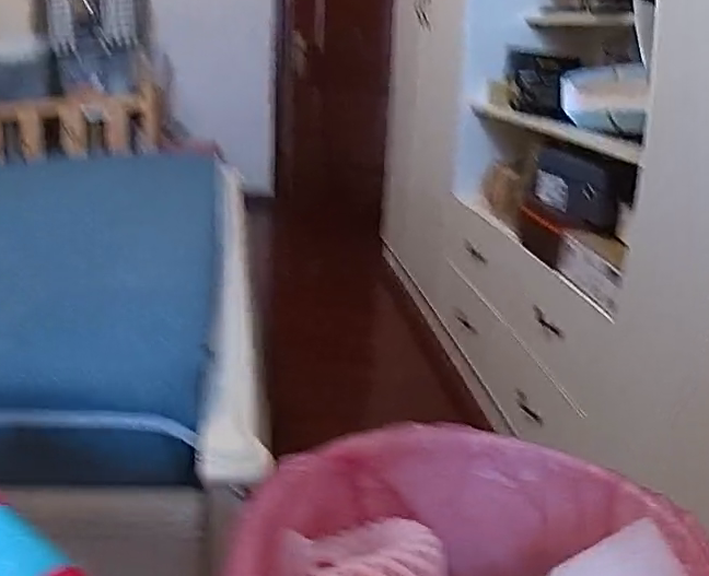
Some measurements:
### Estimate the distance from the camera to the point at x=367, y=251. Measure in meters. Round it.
3.4

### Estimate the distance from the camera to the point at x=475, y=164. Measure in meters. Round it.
2.1

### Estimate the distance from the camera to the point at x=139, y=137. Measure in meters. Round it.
3.0

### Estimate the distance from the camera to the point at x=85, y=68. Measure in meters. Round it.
2.9

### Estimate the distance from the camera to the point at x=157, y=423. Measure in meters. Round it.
0.7

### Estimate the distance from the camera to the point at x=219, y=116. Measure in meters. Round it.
3.9

